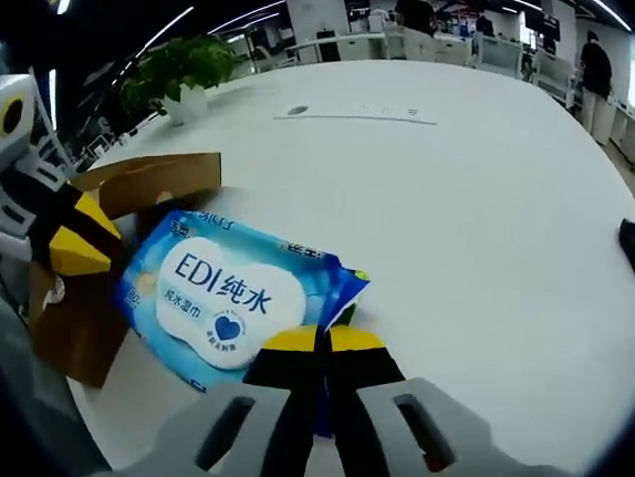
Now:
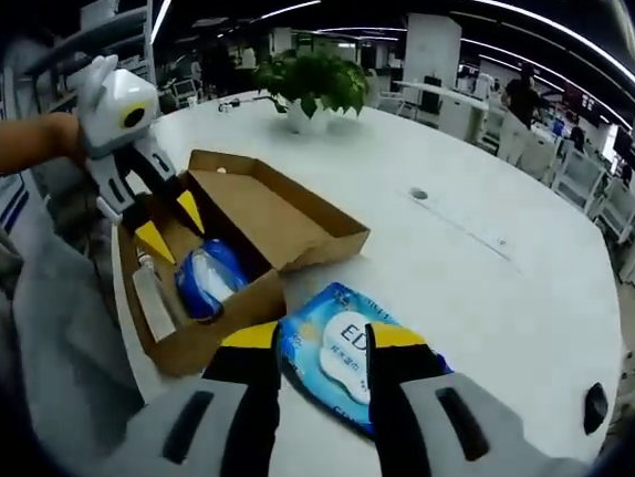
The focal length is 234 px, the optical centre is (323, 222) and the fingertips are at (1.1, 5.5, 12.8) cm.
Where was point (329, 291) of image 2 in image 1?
[165, 225]
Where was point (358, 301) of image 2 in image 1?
[198, 222]
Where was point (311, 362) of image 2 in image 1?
[152, 322]
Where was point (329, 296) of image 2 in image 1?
[165, 230]
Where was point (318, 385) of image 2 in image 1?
[166, 352]
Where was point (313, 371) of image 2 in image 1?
[157, 333]
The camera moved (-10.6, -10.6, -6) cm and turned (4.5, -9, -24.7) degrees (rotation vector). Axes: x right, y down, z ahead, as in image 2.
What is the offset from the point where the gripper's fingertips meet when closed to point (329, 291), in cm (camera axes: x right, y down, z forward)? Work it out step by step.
Match in image 1: (165, 225)
Lens distortion: too large to triangulate
Estimated depth ≈ 25.4 cm
Right of the camera ≈ 0.7 cm
Down from the camera ≈ 7.7 cm
From the fingertips = (right, down, depth) - fingertips = (0.7, 7.7, 25.4) - (1.1, 5.5, 12.8) = (-0.4, 2.2, 12.6) cm
Between the fingers? no
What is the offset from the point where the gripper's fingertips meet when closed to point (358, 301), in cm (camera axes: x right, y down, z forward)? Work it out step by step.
Match in image 1: (198, 222)
Lens distortion: too large to triangulate
Estimated depth ≈ 24.3 cm
Right of the camera ≈ 3.9 cm
Down from the camera ≈ 8.6 cm
From the fingertips = (right, down, depth) - fingertips = (3.9, 8.6, 24.3) - (1.1, 5.5, 12.8) = (2.8, 3.1, 11.5) cm
Between the fingers? no
